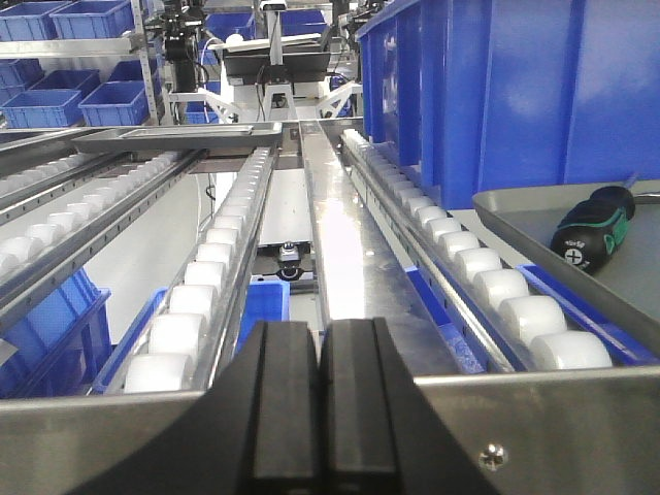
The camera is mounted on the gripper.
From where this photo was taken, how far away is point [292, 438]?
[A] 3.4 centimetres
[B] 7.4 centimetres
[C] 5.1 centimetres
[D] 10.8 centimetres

B

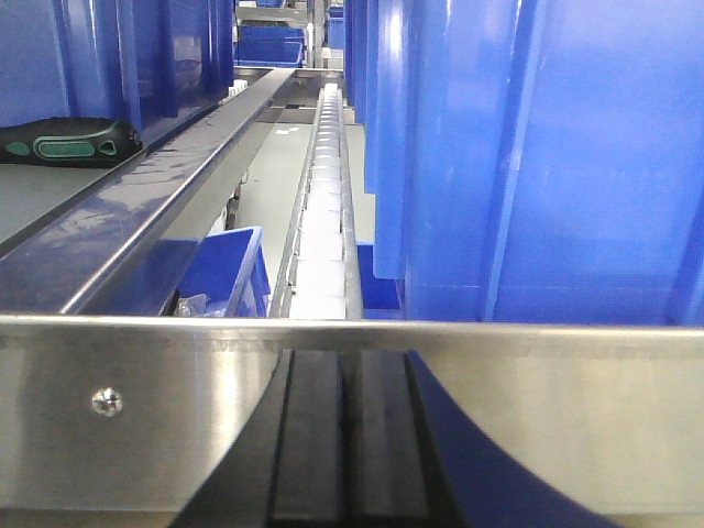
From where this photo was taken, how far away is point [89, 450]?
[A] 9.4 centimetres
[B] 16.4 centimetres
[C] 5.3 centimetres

B

